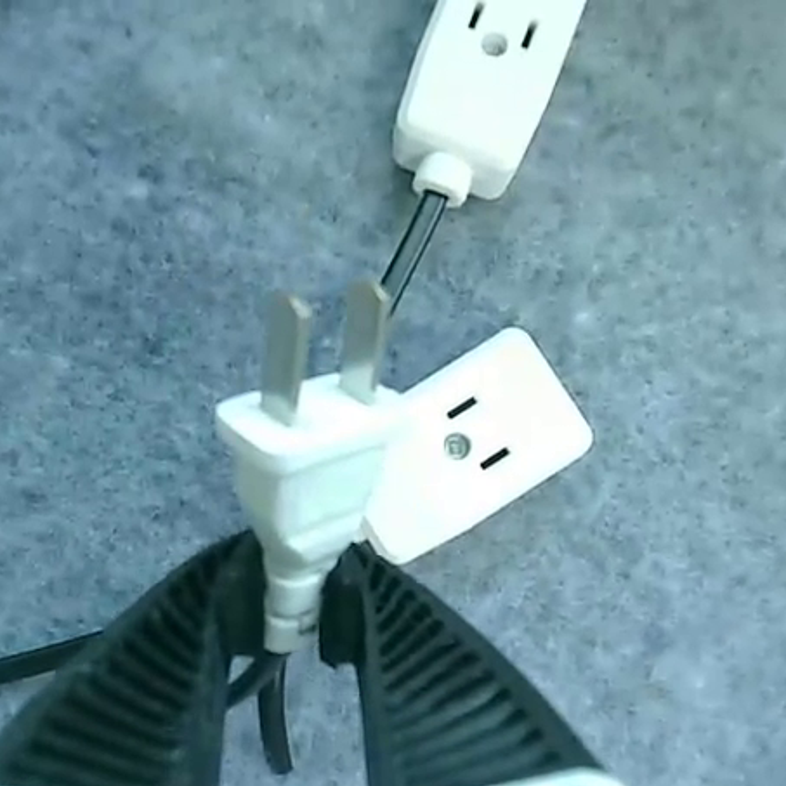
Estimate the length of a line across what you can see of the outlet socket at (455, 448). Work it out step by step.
Actual size ~ 2.9 cm
Endpoints: (416, 387), (496, 510)
Apparent size = sqrt((496 - 416)**2 + (510 - 387)**2) = 147 px
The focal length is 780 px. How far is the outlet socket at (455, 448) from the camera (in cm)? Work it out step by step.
Depth = focal length * actual size / apparent size = 780 * 2.9 / 147 = 15.4 cm
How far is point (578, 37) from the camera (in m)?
0.182
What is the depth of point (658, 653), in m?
0.168
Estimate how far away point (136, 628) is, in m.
0.100
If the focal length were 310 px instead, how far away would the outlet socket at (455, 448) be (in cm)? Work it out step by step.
Depth = focal length * actual size / apparent size = 310 * 2.9 / 147 = 6.1 cm
